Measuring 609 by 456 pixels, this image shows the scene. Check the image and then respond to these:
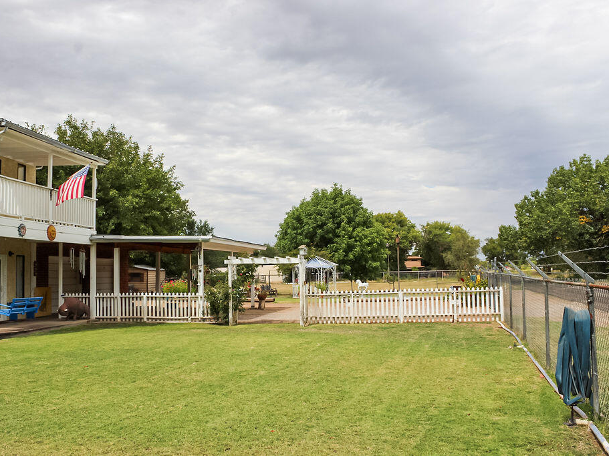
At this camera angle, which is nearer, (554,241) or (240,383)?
(240,383)

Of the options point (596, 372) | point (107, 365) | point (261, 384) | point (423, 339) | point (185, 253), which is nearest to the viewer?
point (596, 372)

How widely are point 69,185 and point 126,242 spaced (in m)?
3.00

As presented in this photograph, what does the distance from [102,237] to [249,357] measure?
9435 millimetres

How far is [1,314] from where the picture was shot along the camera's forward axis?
14759 millimetres

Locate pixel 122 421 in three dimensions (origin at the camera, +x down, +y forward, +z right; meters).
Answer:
(2.24, 5.94, -2.10)

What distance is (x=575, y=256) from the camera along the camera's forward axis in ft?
119

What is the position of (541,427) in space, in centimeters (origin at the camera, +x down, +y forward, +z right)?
(213, 561, 252)

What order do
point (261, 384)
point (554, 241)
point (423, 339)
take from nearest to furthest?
point (261, 384) → point (423, 339) → point (554, 241)

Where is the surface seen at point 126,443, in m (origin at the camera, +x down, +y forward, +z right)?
(2.18, 5.19, -1.80)

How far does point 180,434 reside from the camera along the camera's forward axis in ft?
17.9

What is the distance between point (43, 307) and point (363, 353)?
13.4 m

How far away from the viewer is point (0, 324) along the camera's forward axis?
15634 mm

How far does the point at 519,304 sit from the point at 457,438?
30.6 feet

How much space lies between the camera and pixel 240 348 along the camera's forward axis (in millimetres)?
11276

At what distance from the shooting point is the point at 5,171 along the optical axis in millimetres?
17353

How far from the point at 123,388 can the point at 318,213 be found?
36.0m

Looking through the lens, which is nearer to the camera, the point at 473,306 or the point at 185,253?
the point at 473,306

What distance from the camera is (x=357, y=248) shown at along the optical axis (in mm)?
42237

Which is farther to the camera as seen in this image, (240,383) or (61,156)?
(61,156)

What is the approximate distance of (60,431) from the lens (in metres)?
5.57

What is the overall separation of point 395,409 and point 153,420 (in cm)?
288

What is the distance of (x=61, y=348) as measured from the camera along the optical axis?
1139cm
